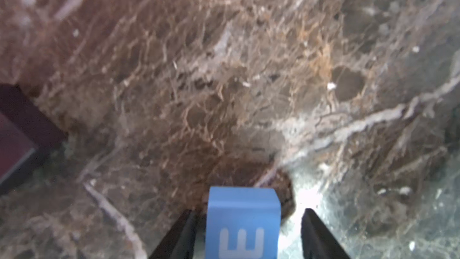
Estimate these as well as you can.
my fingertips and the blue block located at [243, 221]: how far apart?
~0.4 inches
